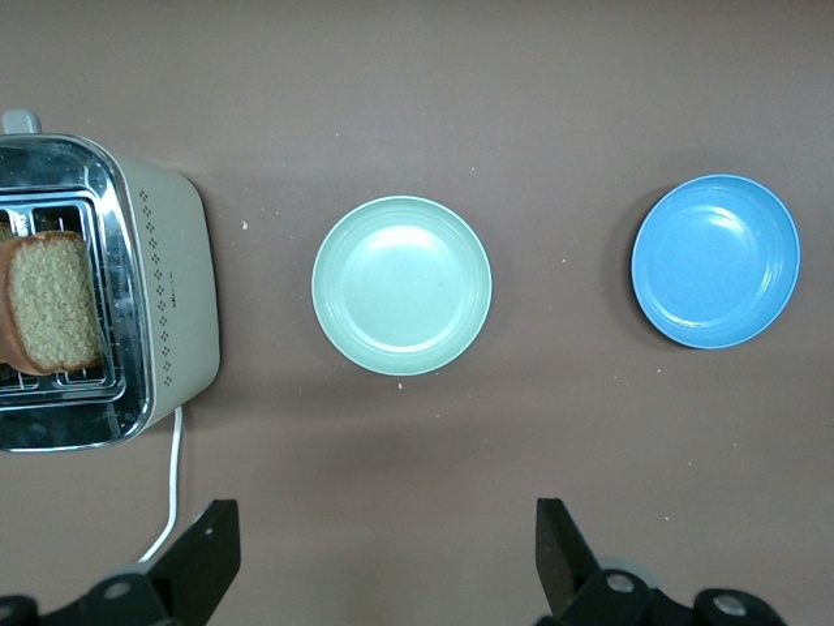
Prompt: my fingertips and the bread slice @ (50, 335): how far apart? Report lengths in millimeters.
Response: about 339 mm

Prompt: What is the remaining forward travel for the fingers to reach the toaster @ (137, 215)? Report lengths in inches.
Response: about 9.8 in

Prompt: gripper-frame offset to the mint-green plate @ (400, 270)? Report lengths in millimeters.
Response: left 14 mm; up 80 mm; forward 419 mm

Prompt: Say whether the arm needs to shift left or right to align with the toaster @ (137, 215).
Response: left

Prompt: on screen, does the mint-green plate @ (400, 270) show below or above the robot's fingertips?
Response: above

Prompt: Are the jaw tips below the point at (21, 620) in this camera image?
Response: no

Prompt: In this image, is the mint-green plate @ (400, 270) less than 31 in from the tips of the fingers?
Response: yes

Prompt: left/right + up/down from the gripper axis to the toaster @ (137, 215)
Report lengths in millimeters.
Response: left 218 mm; up 123 mm

